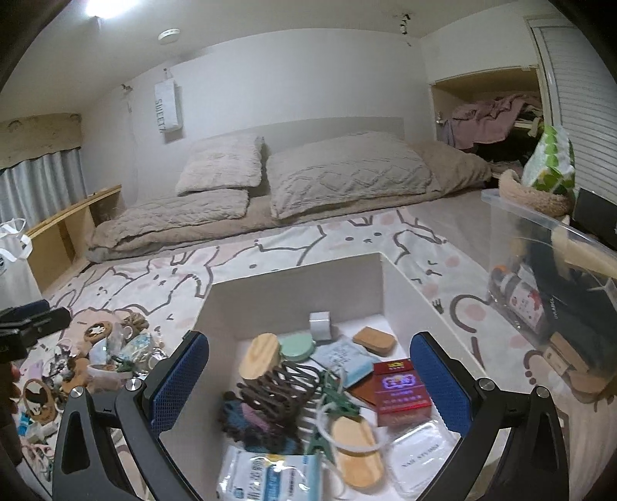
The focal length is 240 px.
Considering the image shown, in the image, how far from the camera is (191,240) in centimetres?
81.5

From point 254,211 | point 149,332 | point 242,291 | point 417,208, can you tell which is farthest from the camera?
point 254,211

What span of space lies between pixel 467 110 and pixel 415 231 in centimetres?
85.2

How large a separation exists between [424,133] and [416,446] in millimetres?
1504

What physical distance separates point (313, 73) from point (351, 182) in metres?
0.706

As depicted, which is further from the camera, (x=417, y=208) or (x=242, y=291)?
(x=417, y=208)

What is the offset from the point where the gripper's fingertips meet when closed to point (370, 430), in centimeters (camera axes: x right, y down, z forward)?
(5.9, 12.8, 6.1)

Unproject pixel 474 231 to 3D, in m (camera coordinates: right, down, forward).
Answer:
(0.473, -0.098, 0.566)

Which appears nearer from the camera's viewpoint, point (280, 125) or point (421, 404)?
point (421, 404)

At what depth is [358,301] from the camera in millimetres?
368

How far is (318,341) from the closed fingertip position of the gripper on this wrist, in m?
0.230

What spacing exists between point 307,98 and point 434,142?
0.738 metres

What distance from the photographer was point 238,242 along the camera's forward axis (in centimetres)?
73.2

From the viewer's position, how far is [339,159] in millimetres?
886

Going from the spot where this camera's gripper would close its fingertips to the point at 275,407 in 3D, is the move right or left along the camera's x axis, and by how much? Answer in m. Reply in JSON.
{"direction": "left", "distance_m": 0.036}

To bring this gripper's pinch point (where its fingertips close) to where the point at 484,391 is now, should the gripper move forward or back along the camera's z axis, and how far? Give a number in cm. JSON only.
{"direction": "back", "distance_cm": 7.2}

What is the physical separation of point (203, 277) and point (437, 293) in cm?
54.6

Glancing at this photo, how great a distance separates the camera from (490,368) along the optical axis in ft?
0.760

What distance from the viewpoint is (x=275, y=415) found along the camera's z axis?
195 millimetres

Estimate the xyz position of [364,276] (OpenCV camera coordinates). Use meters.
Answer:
(0.081, 0.016, 0.351)

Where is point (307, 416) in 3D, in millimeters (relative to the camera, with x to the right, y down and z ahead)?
(-4, 177, 237)

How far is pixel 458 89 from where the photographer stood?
0.928 metres

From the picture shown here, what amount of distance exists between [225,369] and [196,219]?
0.690m

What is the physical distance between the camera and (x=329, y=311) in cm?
37.0

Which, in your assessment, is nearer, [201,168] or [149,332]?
[149,332]

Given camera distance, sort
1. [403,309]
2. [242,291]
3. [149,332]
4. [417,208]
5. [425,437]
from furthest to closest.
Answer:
[417,208]
[149,332]
[242,291]
[403,309]
[425,437]

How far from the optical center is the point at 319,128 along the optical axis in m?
1.086
